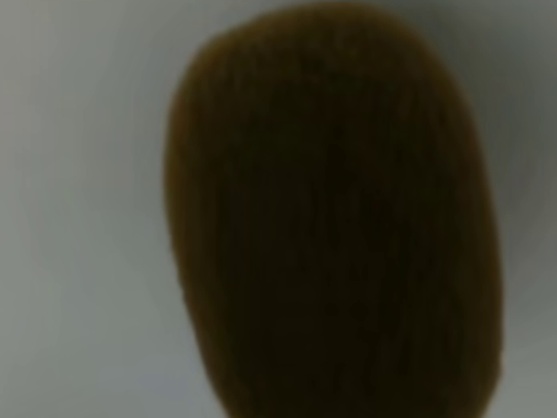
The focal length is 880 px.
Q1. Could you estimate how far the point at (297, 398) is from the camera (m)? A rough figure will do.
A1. 0.15 meters.

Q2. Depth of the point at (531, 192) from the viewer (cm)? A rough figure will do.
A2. 18 centimeters.

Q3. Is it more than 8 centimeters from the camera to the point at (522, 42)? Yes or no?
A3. Yes.

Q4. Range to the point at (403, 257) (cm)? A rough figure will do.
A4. 14 centimeters.

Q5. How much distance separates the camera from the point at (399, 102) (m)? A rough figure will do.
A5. 0.14 meters.

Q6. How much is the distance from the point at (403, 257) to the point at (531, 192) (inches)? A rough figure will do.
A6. 2 inches.

